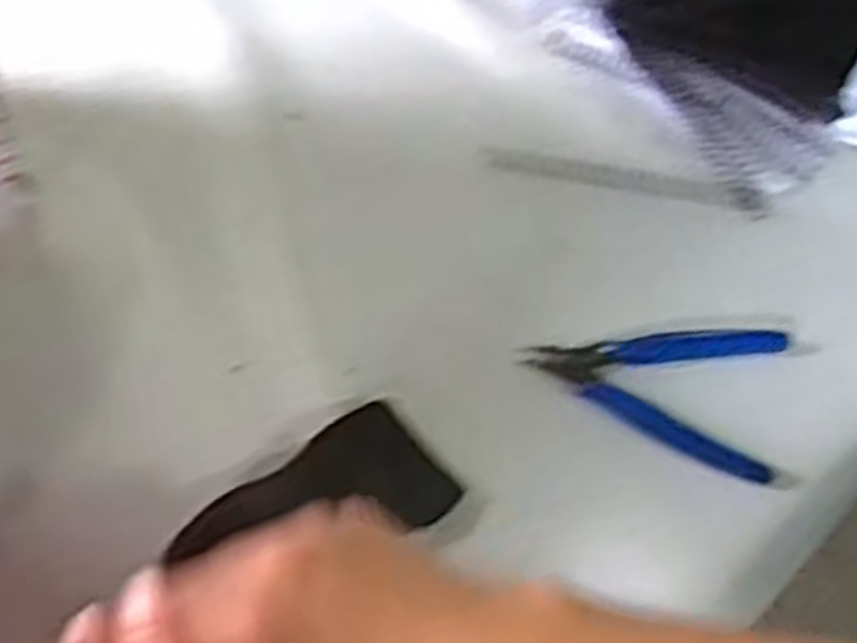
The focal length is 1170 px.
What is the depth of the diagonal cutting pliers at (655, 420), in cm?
53.7
